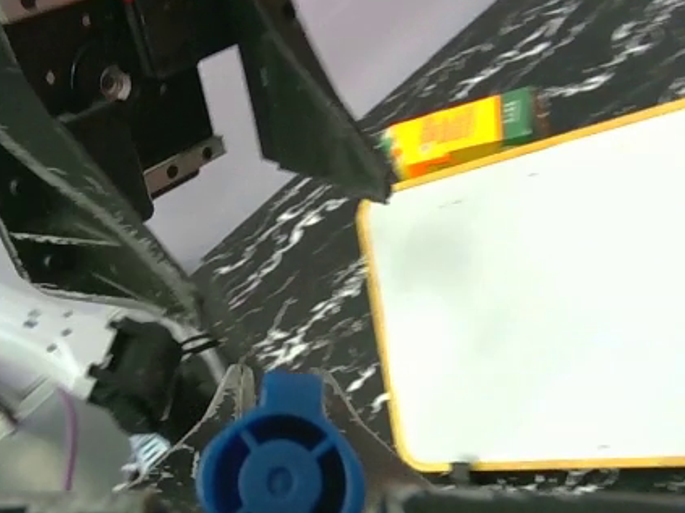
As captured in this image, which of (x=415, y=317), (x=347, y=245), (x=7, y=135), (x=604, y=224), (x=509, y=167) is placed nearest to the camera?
(x=7, y=135)

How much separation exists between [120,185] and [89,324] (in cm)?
32.8

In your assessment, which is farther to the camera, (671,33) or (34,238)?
(671,33)

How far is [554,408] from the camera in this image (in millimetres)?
416

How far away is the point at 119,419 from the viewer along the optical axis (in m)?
0.536

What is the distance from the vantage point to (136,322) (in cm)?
54.8

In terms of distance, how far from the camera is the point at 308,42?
25.8 cm

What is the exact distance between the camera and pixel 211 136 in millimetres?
285

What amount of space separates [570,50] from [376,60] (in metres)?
0.249

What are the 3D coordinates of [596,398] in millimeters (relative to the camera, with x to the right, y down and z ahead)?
(159, 90, 404)

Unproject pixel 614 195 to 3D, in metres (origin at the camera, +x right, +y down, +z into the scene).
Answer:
(0.165, -0.037, 0.403)

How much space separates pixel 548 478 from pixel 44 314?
1.355ft

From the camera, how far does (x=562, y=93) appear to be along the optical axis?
67.9 centimetres

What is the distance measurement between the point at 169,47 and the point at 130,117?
0.031 meters

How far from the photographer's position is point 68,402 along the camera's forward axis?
2.548 feet

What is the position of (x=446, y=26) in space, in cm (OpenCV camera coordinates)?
(13.5, -30.2, 87.1)

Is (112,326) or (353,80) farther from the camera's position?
(353,80)

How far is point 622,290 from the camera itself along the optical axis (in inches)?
15.69

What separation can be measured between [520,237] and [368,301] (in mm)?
226

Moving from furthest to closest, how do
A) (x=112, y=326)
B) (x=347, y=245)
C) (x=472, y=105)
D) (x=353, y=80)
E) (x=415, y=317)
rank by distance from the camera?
1. (x=353, y=80)
2. (x=347, y=245)
3. (x=472, y=105)
4. (x=112, y=326)
5. (x=415, y=317)

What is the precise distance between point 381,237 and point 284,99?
0.752 feet

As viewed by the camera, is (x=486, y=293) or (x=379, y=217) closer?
(x=486, y=293)

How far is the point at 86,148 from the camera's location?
0.226 m
